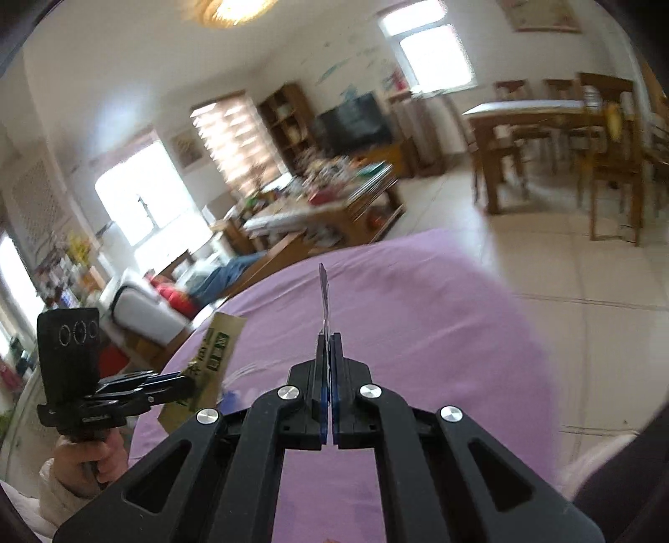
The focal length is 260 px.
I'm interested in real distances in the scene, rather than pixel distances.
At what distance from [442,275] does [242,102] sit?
483.0 centimetres

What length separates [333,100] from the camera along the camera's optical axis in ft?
10.83

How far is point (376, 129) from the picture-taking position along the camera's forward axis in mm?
3026

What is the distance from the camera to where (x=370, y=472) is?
0.527 ft

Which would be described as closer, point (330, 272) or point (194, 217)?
point (330, 272)

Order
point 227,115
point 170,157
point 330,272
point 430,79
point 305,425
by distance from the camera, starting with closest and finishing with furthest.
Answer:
point 305,425
point 330,272
point 430,79
point 170,157
point 227,115

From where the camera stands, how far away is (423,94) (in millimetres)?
2475

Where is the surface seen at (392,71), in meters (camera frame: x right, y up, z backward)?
(0.833, 2.740, -2.504)

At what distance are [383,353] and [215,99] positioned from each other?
15.391 feet

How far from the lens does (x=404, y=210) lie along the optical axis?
2311 mm

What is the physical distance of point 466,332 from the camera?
22.6cm

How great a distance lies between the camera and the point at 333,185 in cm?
200.6

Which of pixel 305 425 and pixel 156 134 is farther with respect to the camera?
pixel 156 134

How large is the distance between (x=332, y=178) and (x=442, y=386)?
220.4 cm

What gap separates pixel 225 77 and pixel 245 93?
0.52 m

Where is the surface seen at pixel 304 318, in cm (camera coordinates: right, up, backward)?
(-3.6, -5.6, -37.2)

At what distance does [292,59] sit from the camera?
306.1 centimetres

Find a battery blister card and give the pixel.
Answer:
(323, 293)
